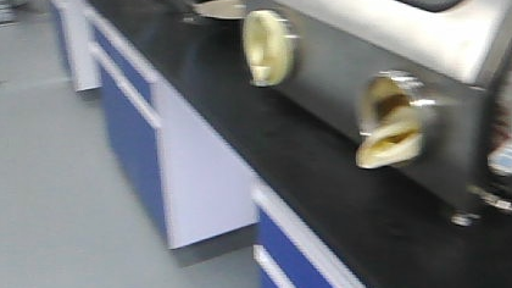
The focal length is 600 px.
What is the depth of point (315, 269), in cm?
95.4
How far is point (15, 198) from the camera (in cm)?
236.9
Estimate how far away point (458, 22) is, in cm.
80.3
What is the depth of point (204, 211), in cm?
196.5
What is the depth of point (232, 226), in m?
2.054
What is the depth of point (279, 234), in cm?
105.7
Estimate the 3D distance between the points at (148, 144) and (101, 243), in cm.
53.8
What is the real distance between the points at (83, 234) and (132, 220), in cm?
17.8
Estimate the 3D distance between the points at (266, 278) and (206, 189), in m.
0.817
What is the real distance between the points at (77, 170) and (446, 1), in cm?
213.8
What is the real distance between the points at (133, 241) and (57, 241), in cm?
28.3
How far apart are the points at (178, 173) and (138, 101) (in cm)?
26.1
